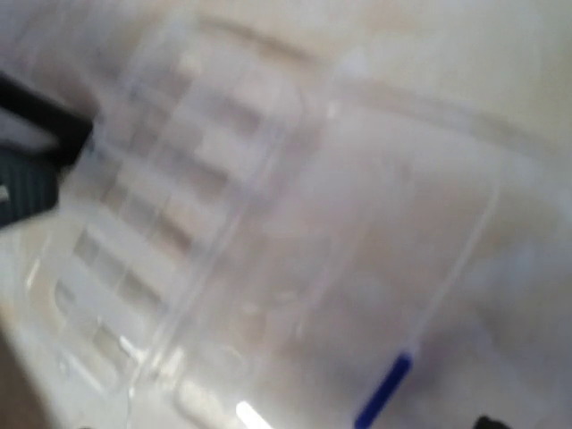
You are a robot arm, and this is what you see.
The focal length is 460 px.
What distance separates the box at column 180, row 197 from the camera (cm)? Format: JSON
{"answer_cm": 16.5}

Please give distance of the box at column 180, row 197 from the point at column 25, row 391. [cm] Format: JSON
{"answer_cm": 11.8}

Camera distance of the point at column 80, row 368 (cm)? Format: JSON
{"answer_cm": 17.2}

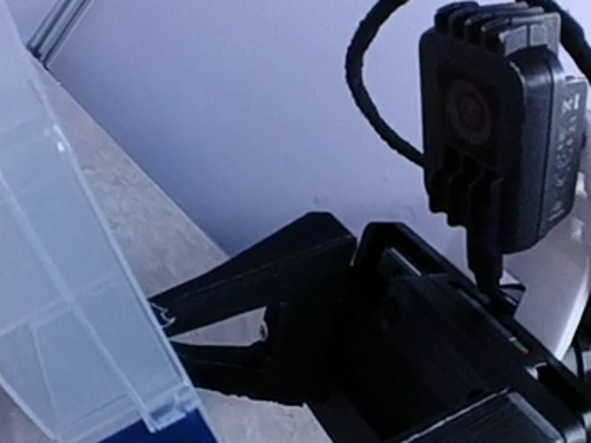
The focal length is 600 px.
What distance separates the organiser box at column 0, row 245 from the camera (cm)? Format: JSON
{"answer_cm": 6.1}

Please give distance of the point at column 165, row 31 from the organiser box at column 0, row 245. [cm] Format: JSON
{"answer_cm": 75.3}

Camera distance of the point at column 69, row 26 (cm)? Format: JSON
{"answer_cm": 78.5}

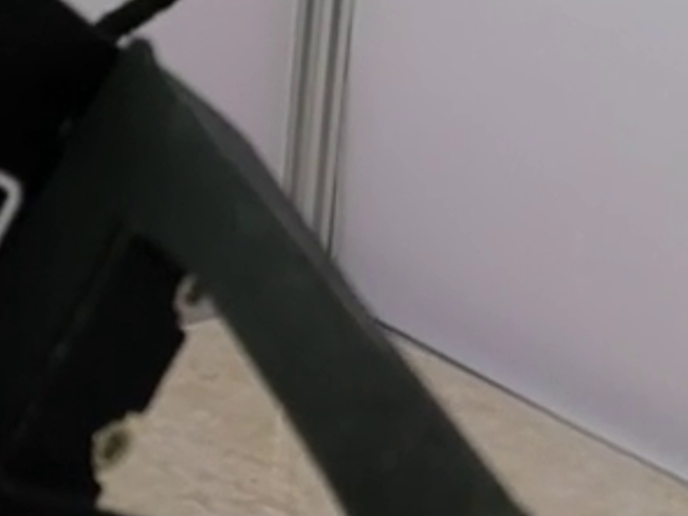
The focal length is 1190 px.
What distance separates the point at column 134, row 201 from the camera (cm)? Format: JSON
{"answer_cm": 12.7}

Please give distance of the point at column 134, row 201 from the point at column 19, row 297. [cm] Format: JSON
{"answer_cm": 1.8}

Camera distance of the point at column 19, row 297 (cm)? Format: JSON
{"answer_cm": 13.2}

